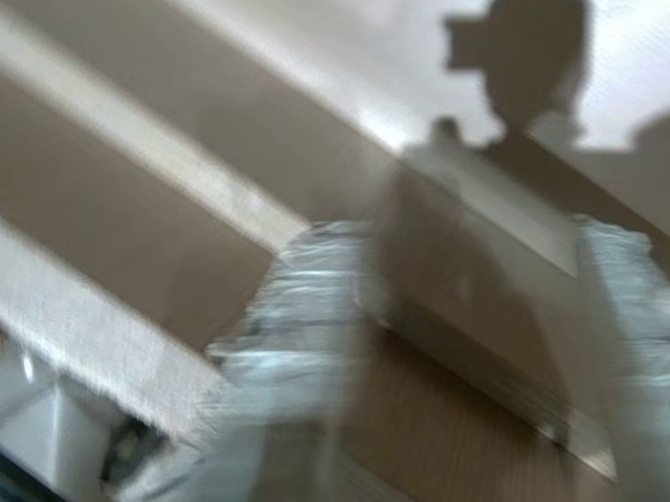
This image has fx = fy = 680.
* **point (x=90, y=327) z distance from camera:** 21.5cm
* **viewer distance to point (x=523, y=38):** 32.0cm
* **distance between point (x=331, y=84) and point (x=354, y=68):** 1.5cm
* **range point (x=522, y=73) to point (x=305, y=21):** 11.5cm
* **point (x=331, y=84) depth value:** 36.2cm
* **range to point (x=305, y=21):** 35.6cm
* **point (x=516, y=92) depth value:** 33.0cm
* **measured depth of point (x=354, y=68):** 35.5cm
